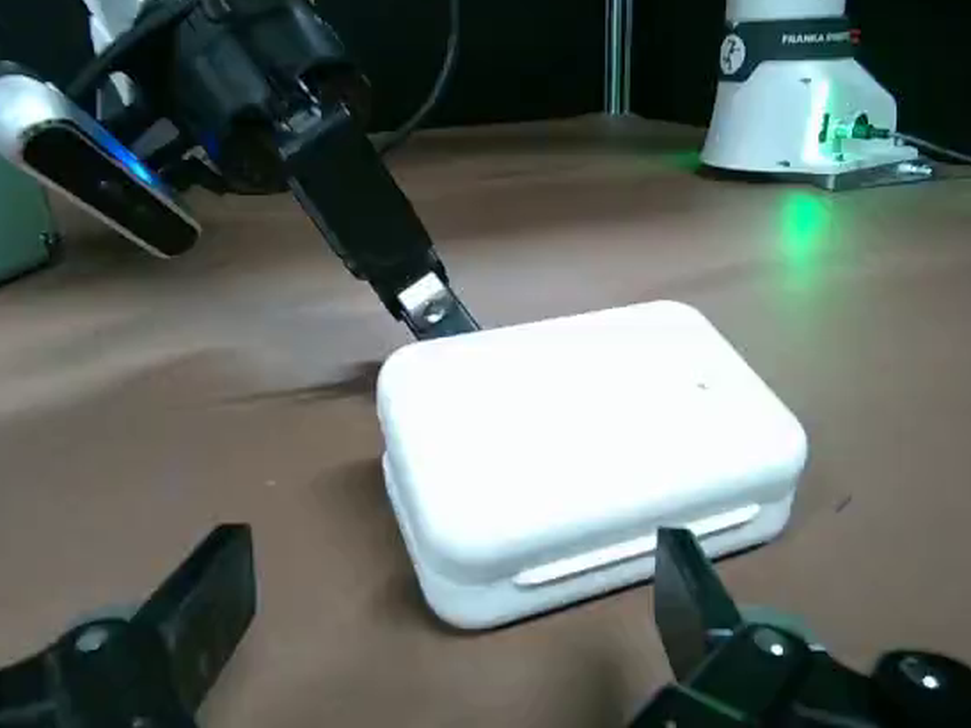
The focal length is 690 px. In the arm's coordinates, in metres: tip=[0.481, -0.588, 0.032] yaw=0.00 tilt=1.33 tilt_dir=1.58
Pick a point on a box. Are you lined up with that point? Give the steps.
Box: at (592, 446)
Where the gripper would land if it went straight down: (460, 554)
Error right in the image ~ 0.033 m
Error up in the image ~ 0.024 m
Image right, in the arm's axes = (cos(yaw), sin(yaw)) = (cos(0.00), sin(0.00)) = (1.000, 0.000)
Image up, in the arm's axes = (-sin(yaw), cos(yaw)) = (0.000, 1.000)
Move = error right * image right + error up * image up = 0.033 * (1.000, 0.000) + 0.024 * (0.000, 1.000) = (0.033, 0.024) m
Goal = tip + move = (0.481, -0.588) + (0.033, 0.024) = (0.514, -0.564) m
Distance to move = sqrt(0.033**2 + 0.024**2) = 0.041 m
Lined up (within 0.02 m)? 0.041 >= 0.02, so no
